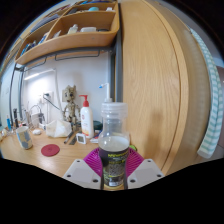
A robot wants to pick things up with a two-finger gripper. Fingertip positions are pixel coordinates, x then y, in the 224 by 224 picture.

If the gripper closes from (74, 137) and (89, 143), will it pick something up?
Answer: Yes

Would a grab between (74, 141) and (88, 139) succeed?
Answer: No

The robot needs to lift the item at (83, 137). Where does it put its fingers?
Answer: [[74, 139], [89, 141]]

